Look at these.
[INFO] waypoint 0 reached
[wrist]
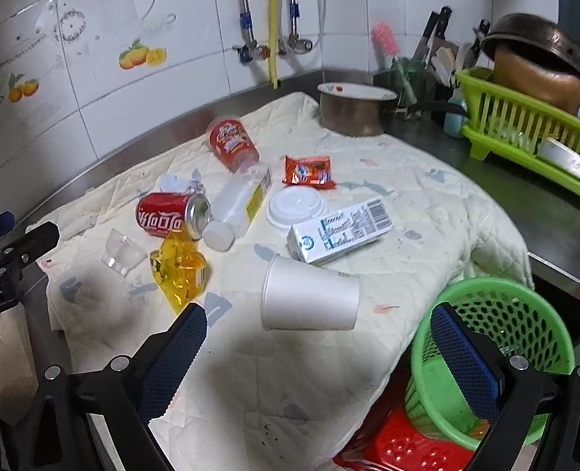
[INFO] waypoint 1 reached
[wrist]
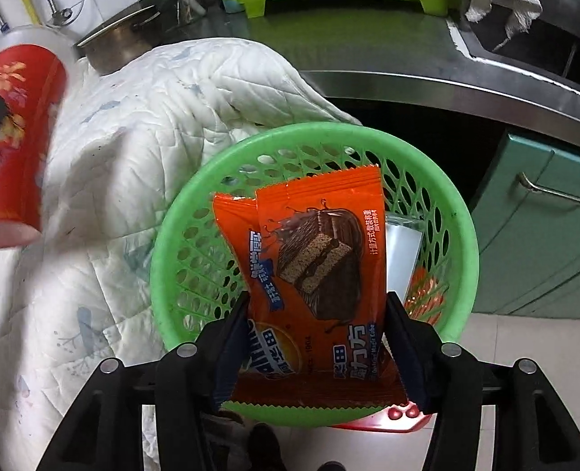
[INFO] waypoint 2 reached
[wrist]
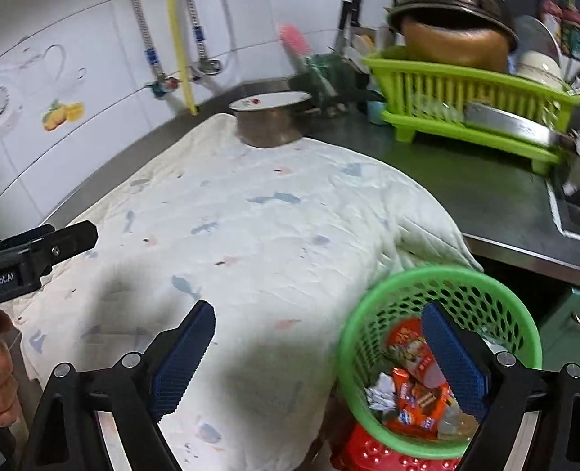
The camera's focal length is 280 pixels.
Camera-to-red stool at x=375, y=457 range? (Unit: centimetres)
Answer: Roughly 37.0 centimetres
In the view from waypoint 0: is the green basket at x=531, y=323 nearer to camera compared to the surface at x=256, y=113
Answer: Yes
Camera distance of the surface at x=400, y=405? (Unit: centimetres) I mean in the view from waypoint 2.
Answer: Roughly 32.9 centimetres
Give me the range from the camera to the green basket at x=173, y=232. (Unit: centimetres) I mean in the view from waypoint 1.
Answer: Roughly 24.6 centimetres
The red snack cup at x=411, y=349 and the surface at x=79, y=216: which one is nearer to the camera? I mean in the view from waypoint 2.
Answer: The red snack cup at x=411, y=349
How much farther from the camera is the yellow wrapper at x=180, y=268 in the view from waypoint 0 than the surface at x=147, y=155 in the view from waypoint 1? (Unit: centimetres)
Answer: 7.9 centimetres
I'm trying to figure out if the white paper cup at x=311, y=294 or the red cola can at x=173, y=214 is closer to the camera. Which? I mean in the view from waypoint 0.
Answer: The white paper cup
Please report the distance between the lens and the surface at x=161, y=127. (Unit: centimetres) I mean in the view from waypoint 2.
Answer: Roughly 56.6 centimetres
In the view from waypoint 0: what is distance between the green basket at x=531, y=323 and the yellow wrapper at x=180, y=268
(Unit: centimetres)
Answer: Roughly 52.5 centimetres
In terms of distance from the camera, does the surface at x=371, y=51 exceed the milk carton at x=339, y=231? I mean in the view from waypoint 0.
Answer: Yes
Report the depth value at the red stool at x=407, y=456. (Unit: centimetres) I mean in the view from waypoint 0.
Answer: Roughly 36.2 centimetres
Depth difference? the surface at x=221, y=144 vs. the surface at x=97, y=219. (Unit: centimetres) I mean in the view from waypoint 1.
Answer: Roughly 10.5 centimetres
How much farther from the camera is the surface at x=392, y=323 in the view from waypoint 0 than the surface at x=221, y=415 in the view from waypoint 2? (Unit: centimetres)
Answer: 4.2 centimetres
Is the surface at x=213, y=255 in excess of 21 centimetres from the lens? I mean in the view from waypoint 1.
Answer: Yes
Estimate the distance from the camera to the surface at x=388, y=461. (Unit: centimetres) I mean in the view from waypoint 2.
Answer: Roughly 35.9 centimetres
